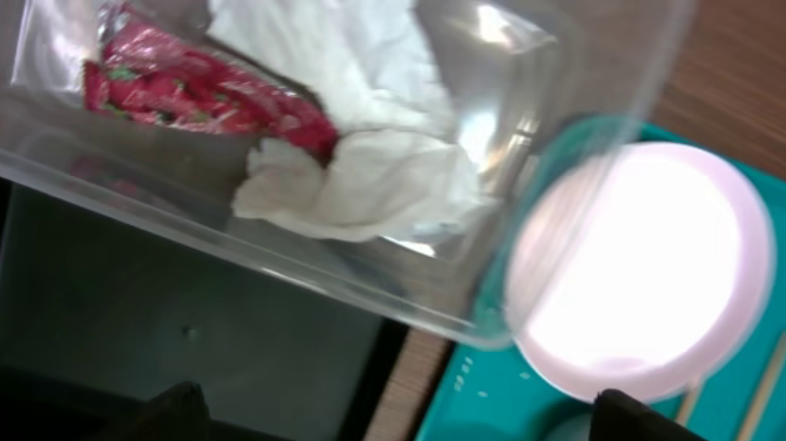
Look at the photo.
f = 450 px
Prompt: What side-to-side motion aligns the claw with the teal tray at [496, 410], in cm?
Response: Probably 7.2 centimeters right.

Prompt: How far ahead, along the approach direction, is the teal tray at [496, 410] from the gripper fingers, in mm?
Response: It's 178 millimeters.

